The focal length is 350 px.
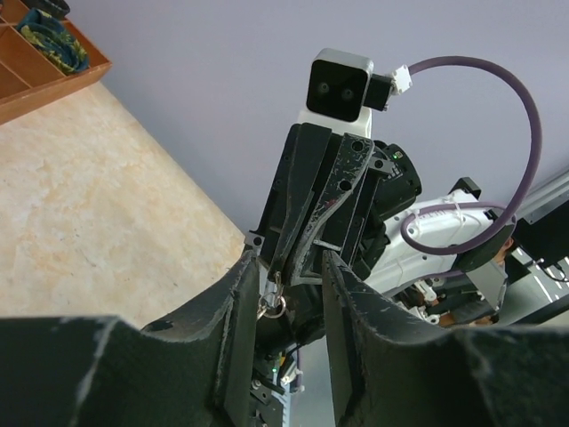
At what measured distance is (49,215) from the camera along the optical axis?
1.242ft

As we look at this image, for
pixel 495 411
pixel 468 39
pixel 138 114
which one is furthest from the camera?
pixel 138 114

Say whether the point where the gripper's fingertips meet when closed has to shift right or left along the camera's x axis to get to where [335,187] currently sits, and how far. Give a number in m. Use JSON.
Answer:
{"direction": "right", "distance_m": 0.027}

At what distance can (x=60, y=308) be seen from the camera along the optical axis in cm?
32.7

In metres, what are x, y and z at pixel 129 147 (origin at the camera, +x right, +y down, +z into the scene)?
(-0.275, -0.115, 0.594)

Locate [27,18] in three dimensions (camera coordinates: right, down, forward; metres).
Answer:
(-0.354, -0.264, 0.465)

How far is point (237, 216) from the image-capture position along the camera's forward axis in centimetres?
79.5

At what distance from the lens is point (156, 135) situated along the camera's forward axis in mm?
731

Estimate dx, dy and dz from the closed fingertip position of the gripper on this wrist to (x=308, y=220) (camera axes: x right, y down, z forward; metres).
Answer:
(0.010, -0.016, 0.041)

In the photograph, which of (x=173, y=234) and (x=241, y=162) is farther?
(x=241, y=162)

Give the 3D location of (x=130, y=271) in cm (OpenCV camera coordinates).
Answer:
(-19.6, 7.1, 42.6)

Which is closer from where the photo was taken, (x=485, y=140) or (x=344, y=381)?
(x=344, y=381)

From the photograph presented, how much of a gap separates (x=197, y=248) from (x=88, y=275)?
0.712 feet

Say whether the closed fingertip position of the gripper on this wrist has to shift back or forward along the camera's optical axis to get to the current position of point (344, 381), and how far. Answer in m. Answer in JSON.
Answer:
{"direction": "back", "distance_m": 0.079}

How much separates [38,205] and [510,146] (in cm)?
82.6

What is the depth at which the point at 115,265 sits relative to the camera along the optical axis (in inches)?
16.28

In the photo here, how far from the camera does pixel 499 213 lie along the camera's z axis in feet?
1.446

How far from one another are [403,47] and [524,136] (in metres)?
0.316

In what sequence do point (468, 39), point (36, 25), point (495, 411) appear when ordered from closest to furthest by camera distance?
1. point (495, 411)
2. point (36, 25)
3. point (468, 39)

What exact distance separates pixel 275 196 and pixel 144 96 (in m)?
0.579

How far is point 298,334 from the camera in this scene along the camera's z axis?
0.480 metres

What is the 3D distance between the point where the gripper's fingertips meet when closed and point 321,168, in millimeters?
91

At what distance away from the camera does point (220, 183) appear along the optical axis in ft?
2.516

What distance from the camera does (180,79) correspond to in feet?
2.270

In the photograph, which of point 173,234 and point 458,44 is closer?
point 173,234

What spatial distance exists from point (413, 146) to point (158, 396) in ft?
2.482

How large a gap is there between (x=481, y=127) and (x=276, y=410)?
0.653 m
